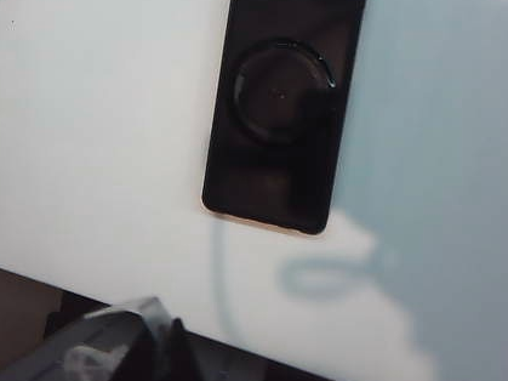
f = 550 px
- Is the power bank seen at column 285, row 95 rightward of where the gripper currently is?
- Yes
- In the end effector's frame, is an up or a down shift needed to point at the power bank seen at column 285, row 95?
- Down
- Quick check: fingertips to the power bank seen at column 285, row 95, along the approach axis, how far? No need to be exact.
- 19 cm
